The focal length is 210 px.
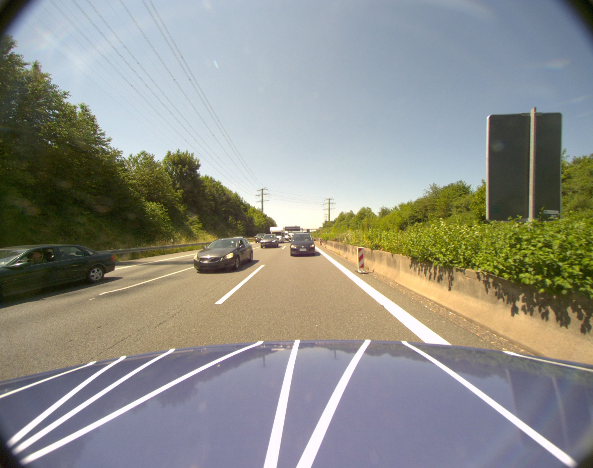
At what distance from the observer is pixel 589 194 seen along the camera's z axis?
2060 centimetres

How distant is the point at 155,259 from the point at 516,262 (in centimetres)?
1869

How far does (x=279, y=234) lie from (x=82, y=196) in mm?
27160

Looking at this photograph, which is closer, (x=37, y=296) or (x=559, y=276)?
(x=559, y=276)

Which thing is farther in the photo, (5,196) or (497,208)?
(5,196)

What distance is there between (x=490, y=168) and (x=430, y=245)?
187 cm

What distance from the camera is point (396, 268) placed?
6.33 metres

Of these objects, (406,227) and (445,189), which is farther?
(406,227)

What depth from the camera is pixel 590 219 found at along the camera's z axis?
18202 millimetres

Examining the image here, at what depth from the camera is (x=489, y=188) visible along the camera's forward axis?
3.79 metres

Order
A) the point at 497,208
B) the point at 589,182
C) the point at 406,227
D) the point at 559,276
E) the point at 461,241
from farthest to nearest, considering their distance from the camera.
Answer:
the point at 406,227
the point at 589,182
the point at 461,241
the point at 497,208
the point at 559,276

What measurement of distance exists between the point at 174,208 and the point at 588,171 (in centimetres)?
5086

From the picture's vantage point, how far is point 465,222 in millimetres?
4423

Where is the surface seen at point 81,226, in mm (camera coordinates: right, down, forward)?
(-17790, -803, 17110)

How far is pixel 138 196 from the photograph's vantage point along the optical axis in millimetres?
22797

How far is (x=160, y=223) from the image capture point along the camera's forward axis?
23.7m

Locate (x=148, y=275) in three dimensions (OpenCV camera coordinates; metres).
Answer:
(-6.65, 1.73, 9.30)

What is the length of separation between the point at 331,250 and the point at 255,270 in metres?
9.51

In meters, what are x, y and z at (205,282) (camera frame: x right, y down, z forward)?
(-3.37, 1.66, 7.59)

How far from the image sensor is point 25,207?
48.0 ft

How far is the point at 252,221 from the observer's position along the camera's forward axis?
69.4 m

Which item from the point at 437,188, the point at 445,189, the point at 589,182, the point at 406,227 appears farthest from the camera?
the point at 406,227

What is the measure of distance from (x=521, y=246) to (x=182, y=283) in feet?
28.6
